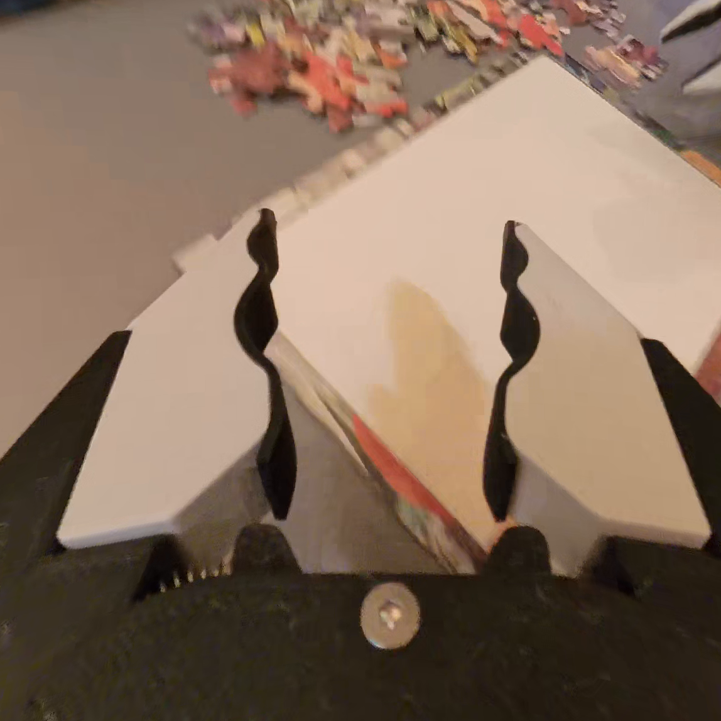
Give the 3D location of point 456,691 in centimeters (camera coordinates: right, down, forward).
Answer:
(0.9, 2.8, 5.1)

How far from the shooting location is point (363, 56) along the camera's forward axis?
0.909 ft

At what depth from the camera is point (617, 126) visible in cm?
29.6

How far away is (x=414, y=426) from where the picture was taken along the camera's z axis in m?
0.213

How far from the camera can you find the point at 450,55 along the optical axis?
29.6 centimetres

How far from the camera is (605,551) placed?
0.066 metres

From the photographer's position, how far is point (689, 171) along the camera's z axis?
0.291 m

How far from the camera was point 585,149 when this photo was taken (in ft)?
0.933

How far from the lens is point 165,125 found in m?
0.244

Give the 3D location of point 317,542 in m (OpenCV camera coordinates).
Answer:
(-0.013, 0.060, 0.195)

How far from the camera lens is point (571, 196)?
26.9cm

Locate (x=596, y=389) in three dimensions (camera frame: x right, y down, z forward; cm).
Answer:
(3.8, 0.4, 8.0)
